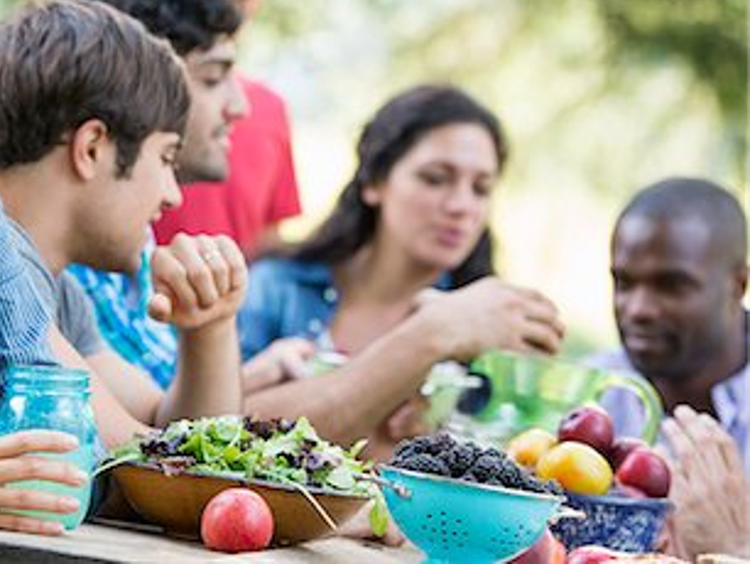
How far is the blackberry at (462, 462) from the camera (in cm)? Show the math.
Opposite edges: (441, 459), (478, 459)
Physical span ~ 4.8 cm
Span in pixels = 478 - 441 = 37 px
Focal length ~ 1920 px
Distance = focal length * physical span / span in pixels = 1920 * 4.8 / 37 = 249.1 cm
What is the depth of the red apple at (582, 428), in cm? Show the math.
Opposite edges: (560, 421), (615, 440)
Physical span ~ 10.0 cm
Span in pixels = sqrt((615 - 560)**2 + (440 - 421)**2) = 58 px
Distance = focal length * physical span / span in pixels = 1920 * 10.0 / 58 = 331.0 cm
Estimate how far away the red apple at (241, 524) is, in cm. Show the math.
Opposite edges: (200, 520), (274, 520)
Physical span ~ 9.9 cm
Span in pixels = 274 - 200 = 74 px
Distance = focal length * physical span / span in pixels = 1920 * 9.9 / 74 = 256.9 cm
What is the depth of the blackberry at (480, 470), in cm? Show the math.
Opposite edges: (467, 470), (499, 470)
Physical span ~ 4.3 cm
Span in pixels = 499 - 467 = 32 px
Distance = focal length * physical span / span in pixels = 1920 * 4.3 / 32 = 258.0 cm
